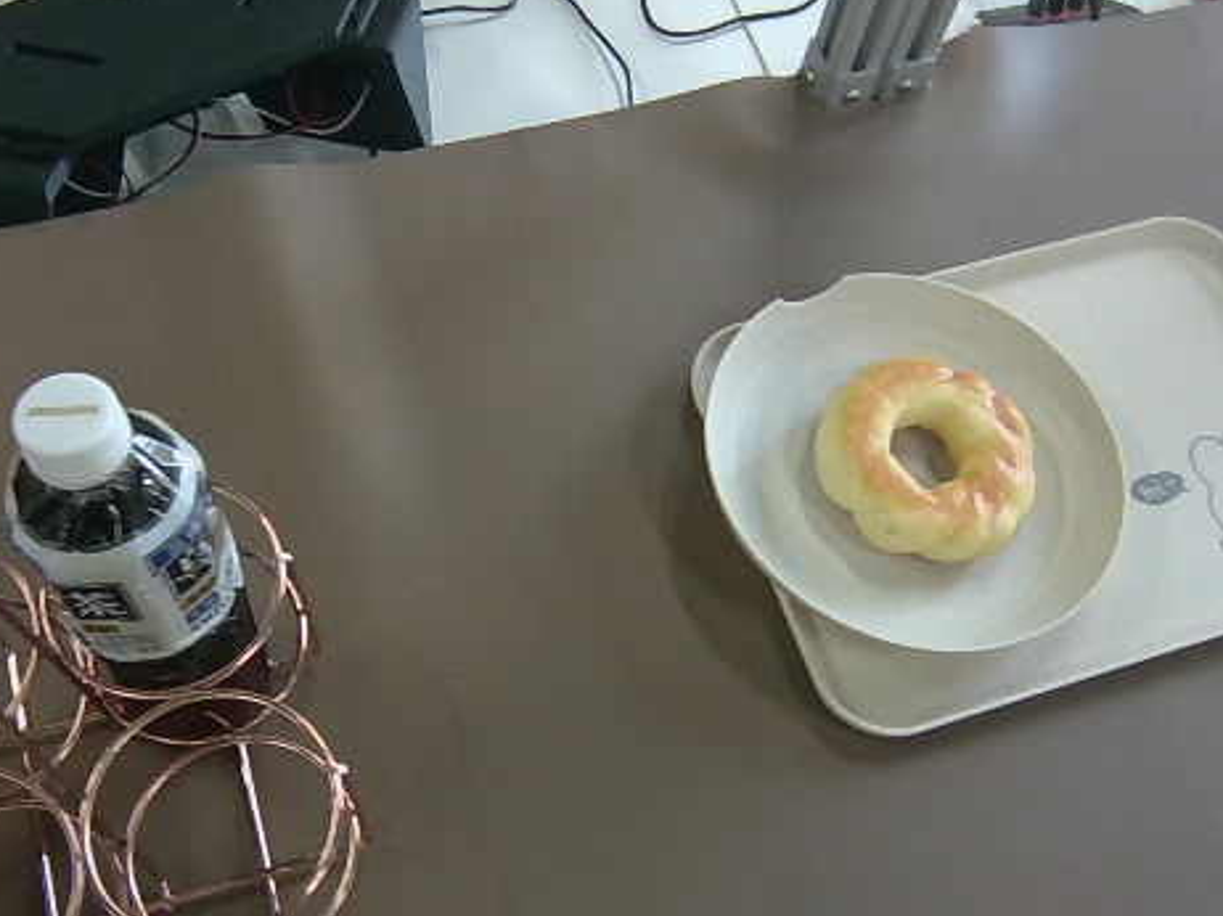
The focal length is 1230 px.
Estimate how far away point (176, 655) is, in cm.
43.3
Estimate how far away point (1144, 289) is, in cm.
64.4
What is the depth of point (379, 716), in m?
0.542
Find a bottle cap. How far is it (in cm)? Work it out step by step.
Location: (70, 416)
Edge pixels: (54, 378), (90, 486)
Apparent size = √((90 - 54)² + (486 - 378)²) = 114 px
Actual size ≈ 3.2 cm
Distance = focal length × actual size / apparent size = 1230 × 3.2 / 114 = 34.5 cm
